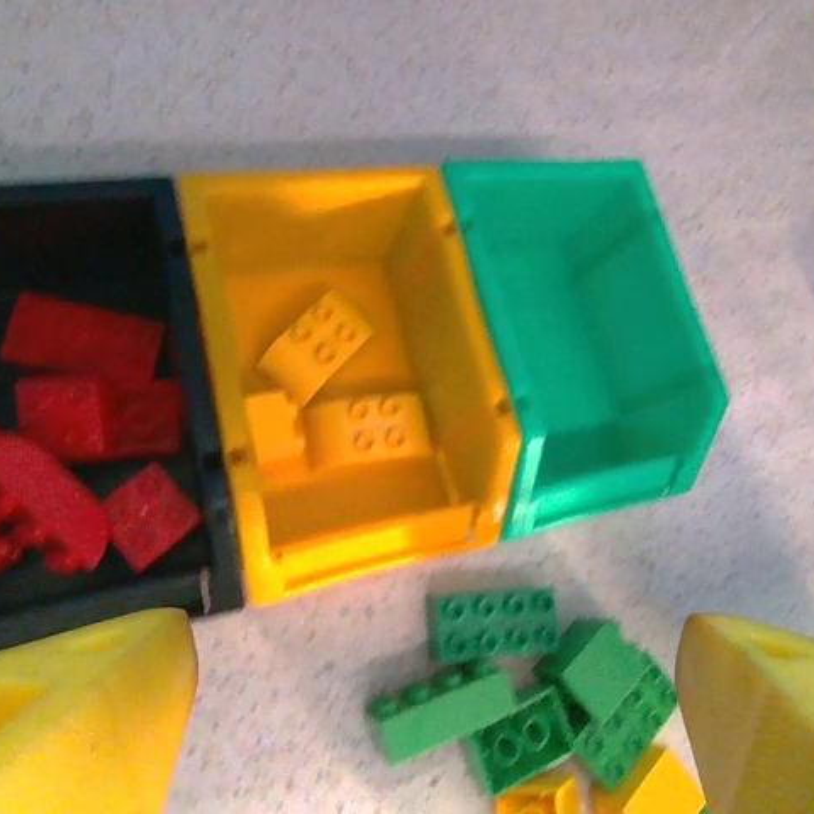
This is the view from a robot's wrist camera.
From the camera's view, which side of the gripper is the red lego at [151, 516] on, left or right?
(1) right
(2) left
2
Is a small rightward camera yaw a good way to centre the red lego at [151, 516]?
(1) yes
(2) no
2
